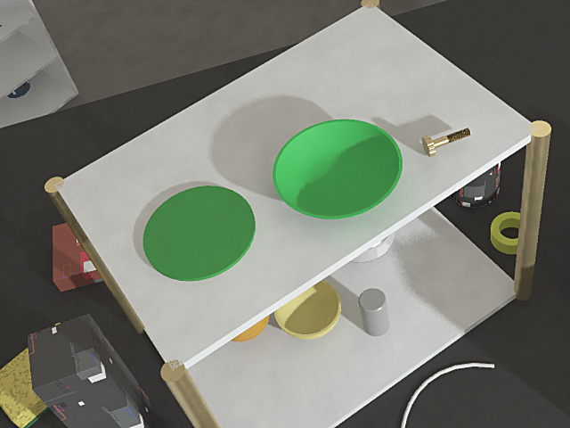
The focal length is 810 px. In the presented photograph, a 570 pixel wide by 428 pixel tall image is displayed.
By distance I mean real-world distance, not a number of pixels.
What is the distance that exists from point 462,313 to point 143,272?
16.12 inches

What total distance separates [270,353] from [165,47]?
5.109ft

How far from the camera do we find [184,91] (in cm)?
128.0

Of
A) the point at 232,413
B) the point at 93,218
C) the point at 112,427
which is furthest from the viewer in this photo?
the point at 232,413

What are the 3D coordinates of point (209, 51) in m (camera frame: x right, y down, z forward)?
(-0.214, -0.462, 2.290)

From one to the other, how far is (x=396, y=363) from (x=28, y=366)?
44.3 cm

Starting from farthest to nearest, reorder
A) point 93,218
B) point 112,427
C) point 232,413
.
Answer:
point 232,413 → point 112,427 → point 93,218

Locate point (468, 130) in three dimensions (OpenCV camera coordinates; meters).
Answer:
(0.168, -0.076, 0.734)

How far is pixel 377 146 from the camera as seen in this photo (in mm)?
741

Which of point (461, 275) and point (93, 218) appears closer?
point (93, 218)

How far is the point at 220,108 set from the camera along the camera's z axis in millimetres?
827

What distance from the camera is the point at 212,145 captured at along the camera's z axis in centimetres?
79.7

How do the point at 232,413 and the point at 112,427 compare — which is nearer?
the point at 112,427

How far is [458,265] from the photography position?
985mm

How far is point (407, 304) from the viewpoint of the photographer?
3.164ft

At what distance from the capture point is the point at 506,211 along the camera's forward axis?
40.67 inches

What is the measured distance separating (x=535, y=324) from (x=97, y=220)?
1.675 feet

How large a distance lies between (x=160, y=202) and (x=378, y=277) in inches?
13.39

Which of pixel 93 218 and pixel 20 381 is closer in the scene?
pixel 93 218

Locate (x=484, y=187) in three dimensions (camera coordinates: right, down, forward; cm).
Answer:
(24.9, -3.3, 101.1)

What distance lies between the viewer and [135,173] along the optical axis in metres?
0.792

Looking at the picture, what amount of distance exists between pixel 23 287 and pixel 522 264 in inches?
25.63

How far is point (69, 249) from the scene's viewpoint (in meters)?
1.084
